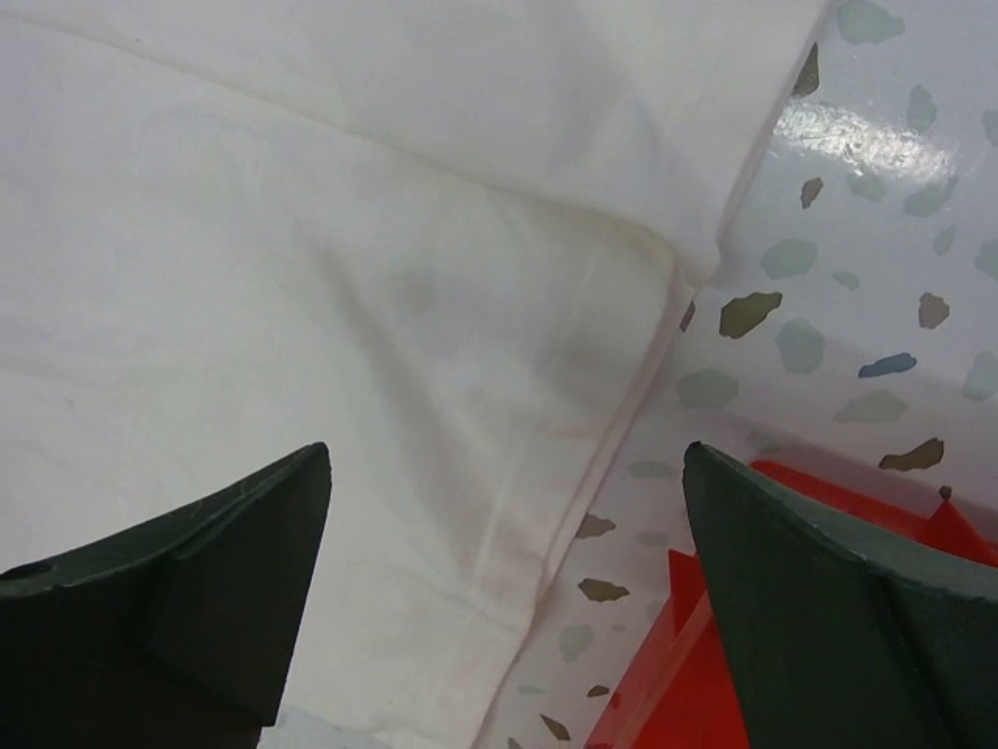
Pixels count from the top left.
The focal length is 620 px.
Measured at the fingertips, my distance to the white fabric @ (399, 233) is 92 millimeters.
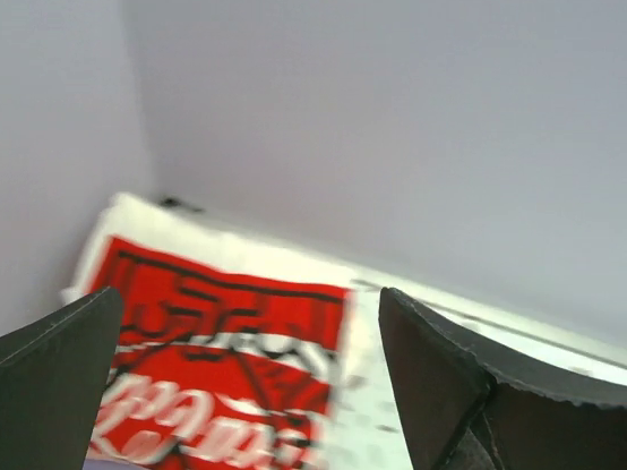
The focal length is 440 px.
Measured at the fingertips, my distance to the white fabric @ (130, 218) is 321 millimeters.
